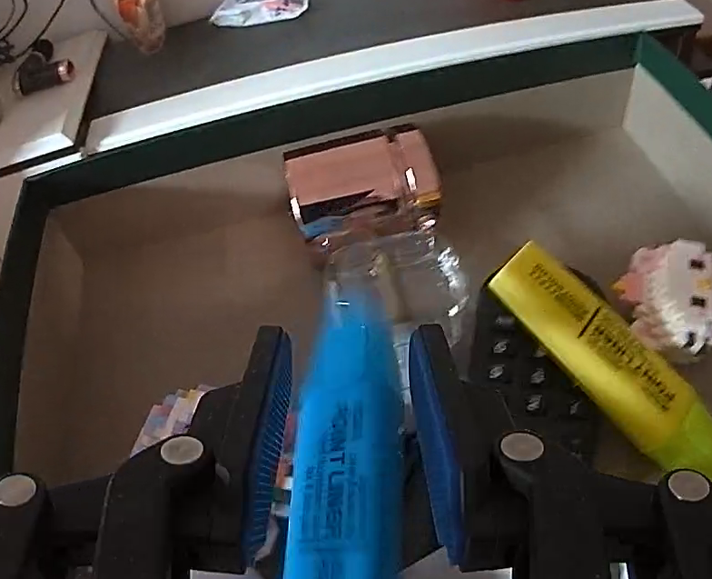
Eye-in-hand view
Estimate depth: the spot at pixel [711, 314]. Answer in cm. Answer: 15.5 cm
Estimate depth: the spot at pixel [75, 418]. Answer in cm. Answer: 18.7 cm
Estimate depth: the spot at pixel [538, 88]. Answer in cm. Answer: 21.7 cm
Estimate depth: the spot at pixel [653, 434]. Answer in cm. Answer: 14.3 cm
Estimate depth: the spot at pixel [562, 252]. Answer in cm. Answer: 21.1 cm
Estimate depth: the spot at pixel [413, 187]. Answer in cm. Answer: 18.9 cm
